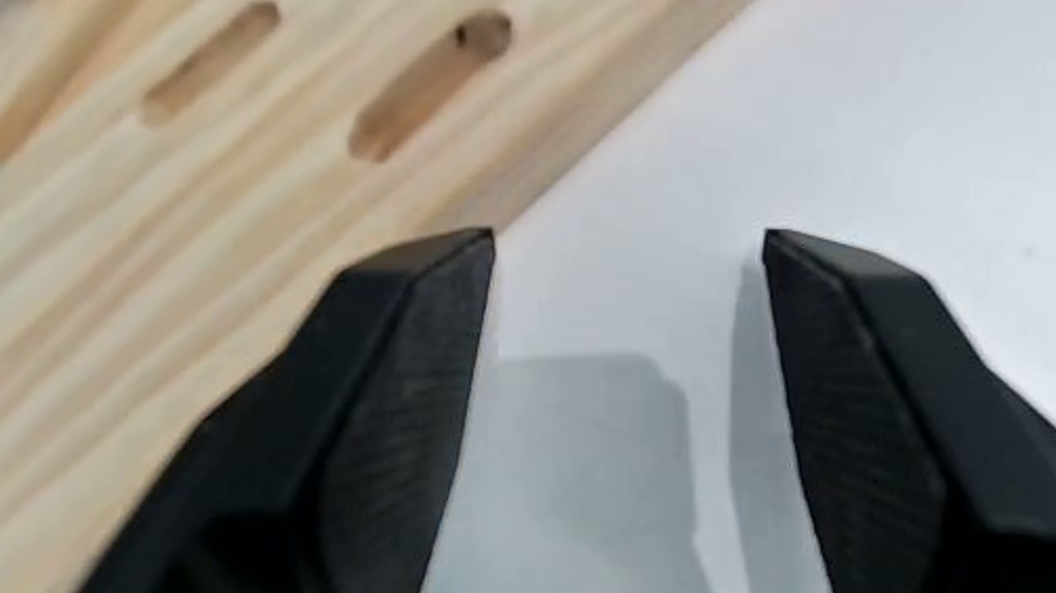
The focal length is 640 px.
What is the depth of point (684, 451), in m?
0.10
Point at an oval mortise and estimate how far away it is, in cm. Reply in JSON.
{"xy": [396, 114], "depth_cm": 10.9}
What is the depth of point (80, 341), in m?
0.10
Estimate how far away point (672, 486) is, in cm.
9.4
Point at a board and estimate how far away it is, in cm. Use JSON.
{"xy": [404, 70], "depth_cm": 10.7}
